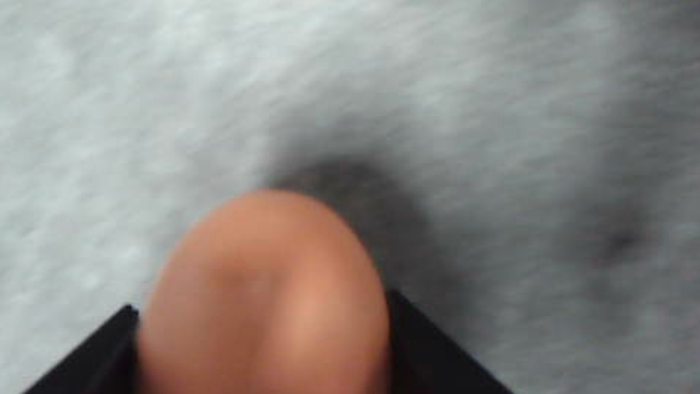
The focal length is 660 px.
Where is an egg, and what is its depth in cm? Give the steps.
Location: (263, 384)
Edge pixels: (137, 352), (388, 352)
Size in pixels = 388 - 137 = 251 px
True size ≈ 3.9 cm
Distance from the camera = focal length · true size / size in pixels = 660 · 3.9 / 251 = 10.3 cm
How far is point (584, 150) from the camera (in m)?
0.12
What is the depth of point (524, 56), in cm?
12.7
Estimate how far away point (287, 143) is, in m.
0.14
